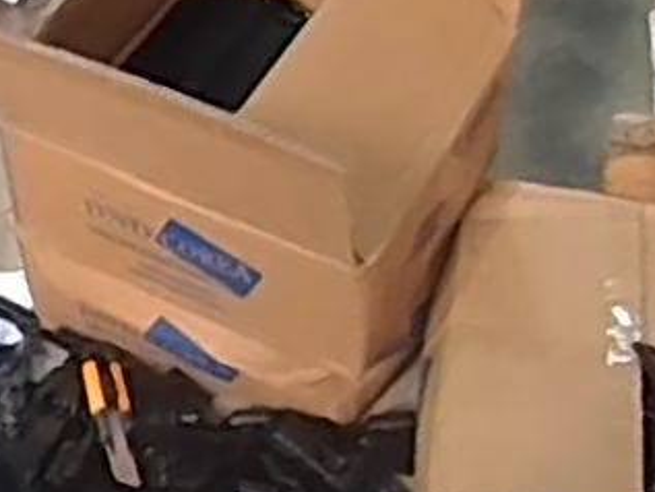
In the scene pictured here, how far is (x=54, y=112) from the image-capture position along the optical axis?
0.92 meters

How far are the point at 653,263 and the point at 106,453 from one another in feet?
1.45

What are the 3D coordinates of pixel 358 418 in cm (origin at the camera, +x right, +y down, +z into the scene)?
(2.4, 13.7, 112.0)

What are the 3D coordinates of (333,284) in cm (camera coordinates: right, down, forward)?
(0.4, 2.6, 94.8)

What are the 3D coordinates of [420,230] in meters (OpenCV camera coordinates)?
(0.067, -0.011, 1.012)

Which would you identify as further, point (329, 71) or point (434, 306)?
point (434, 306)

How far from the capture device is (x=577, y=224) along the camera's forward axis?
3.648ft

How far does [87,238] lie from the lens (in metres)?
1.05

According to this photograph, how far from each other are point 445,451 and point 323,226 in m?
0.23

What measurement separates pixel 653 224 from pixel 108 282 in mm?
430

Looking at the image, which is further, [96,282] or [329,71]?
[96,282]

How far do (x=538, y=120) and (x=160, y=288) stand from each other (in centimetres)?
48.7

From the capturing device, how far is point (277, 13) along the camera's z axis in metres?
1.14

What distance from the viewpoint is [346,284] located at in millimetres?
943

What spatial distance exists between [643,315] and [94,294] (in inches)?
16.75

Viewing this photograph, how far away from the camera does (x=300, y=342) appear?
1016 millimetres

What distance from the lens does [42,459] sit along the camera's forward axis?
1.04 meters

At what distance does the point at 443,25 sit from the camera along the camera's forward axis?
101.9 cm

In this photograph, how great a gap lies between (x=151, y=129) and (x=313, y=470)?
0.32 m

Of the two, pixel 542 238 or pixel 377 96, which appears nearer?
pixel 377 96

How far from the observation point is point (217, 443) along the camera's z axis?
3.560 ft
